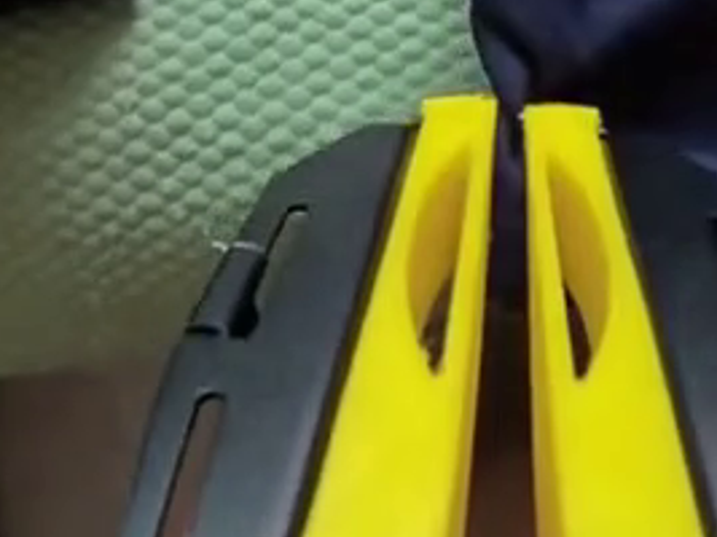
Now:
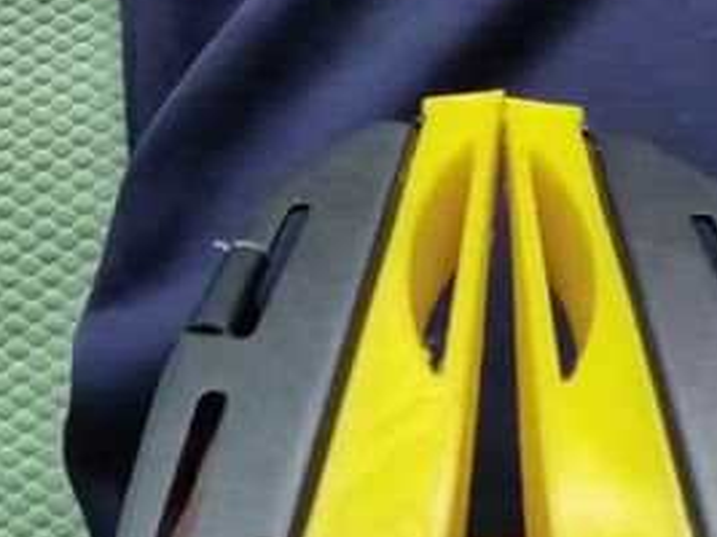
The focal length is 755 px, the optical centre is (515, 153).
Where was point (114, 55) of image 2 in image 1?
out of view
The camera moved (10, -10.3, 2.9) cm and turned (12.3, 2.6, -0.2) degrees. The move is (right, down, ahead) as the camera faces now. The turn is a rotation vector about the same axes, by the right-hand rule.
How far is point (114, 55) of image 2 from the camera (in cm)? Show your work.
Same point in image 1: out of view, so can't triangulate
Depth by eye: about 25.5 cm
